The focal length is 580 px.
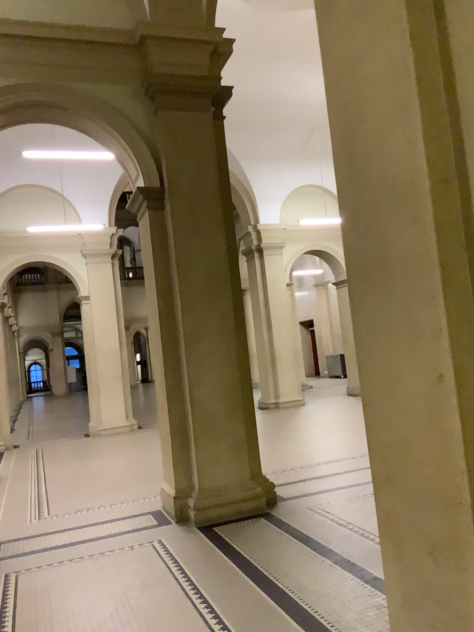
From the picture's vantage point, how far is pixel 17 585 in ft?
13.9

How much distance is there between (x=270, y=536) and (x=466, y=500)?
3.21 meters

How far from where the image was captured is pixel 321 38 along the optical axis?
2.20m

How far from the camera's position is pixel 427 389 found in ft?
5.96

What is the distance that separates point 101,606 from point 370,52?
349 cm

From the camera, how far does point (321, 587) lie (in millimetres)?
3576

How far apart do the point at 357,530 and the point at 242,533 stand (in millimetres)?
933

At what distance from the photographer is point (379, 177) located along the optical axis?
1.96 meters

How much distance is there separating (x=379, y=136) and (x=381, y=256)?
1.32 ft

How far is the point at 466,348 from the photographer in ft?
5.66

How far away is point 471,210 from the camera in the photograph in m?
1.70

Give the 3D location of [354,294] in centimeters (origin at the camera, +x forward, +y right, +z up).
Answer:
(213, 43, 8)

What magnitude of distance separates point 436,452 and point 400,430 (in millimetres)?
178

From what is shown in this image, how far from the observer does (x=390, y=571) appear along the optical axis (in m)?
2.09

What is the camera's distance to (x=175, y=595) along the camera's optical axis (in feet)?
12.2

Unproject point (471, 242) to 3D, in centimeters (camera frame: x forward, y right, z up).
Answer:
(172, 70, 22)

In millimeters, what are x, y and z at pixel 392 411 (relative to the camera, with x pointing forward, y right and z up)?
(1995, 539, -329)
